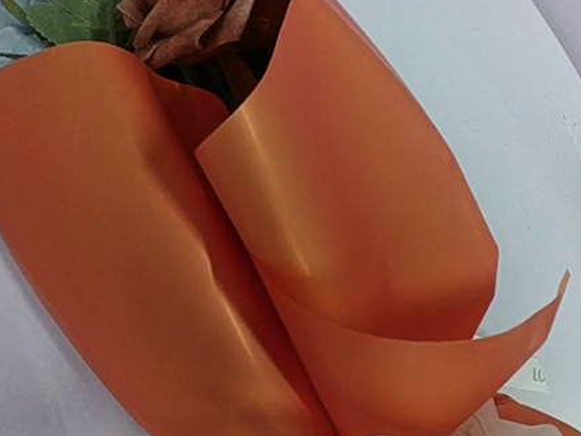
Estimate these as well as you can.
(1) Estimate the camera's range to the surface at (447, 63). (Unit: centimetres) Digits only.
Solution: 36.3
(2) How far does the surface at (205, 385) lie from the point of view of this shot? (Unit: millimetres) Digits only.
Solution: 115
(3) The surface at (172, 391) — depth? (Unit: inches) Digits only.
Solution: 4.7
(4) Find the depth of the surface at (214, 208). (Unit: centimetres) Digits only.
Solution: 11.4
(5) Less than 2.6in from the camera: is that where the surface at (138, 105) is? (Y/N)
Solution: N
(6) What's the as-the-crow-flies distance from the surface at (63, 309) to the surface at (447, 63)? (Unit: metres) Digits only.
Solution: 0.352
